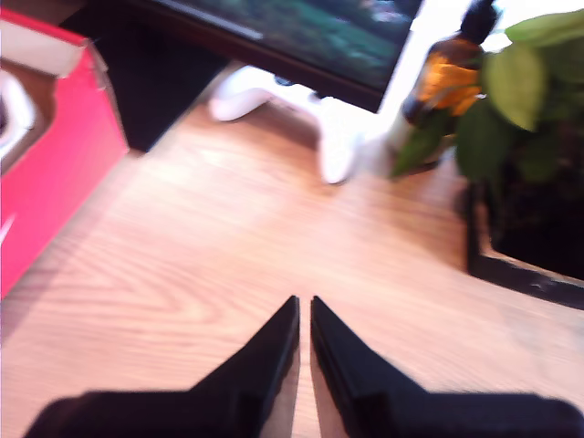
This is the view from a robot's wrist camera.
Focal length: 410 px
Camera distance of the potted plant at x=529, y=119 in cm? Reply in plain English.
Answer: Depth: 25.6 cm.
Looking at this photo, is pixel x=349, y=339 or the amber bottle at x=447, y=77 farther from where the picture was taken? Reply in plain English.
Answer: Farther: the amber bottle at x=447, y=77
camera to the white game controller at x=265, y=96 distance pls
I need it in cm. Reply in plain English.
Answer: Roughly 40.7 cm from the viewpoint.
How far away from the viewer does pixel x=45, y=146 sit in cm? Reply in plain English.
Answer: It's about 27.6 cm away.
